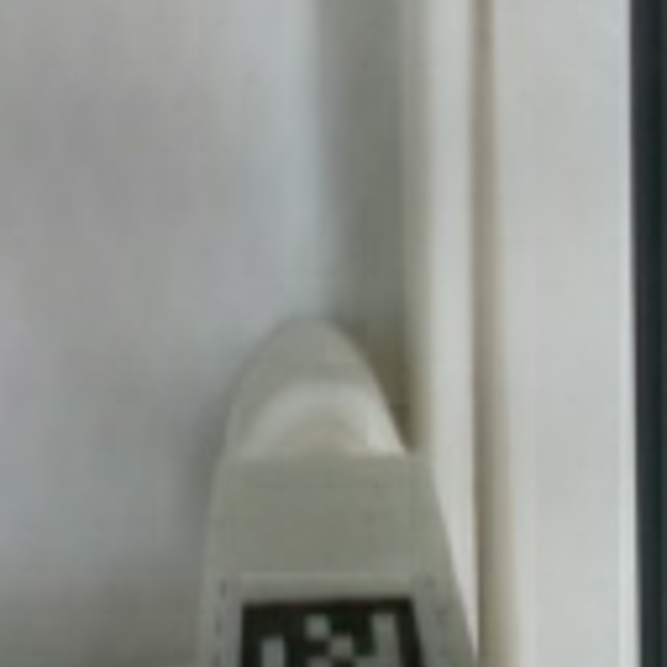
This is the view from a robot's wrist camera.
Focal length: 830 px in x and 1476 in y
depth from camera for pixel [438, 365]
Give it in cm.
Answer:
13.2 centimetres
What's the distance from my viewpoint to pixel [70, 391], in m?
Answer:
0.152 metres
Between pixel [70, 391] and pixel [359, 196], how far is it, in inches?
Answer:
2.3 inches
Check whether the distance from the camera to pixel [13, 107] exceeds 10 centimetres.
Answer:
Yes
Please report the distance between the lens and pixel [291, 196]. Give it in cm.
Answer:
15.3 centimetres
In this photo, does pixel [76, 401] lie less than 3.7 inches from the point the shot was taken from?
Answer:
No
